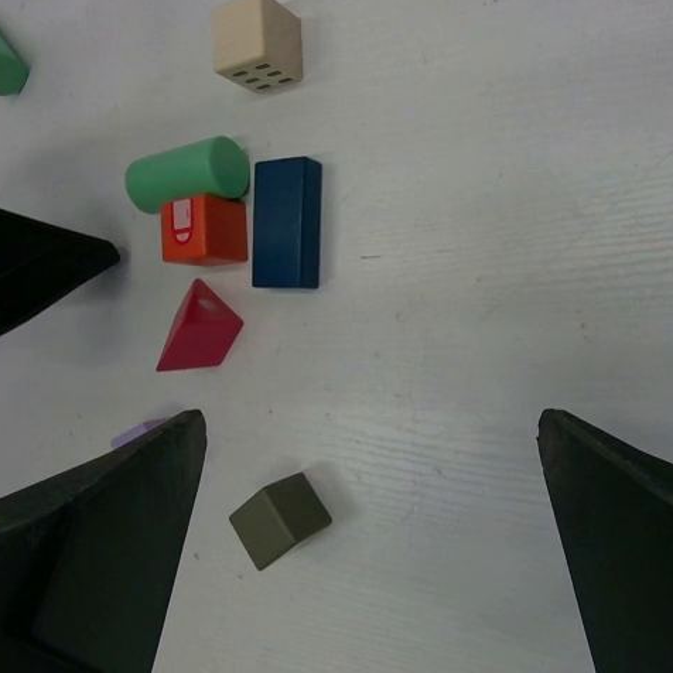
### Please determine how far apart the tan cube at (258, 40) and the olive cube at (286, 511) are.
20.5 centimetres

### Jaw opening for the olive cube at (286, 511)?
2.8 centimetres

### The olive cube at (286, 511) — how long is it?
3.9 centimetres

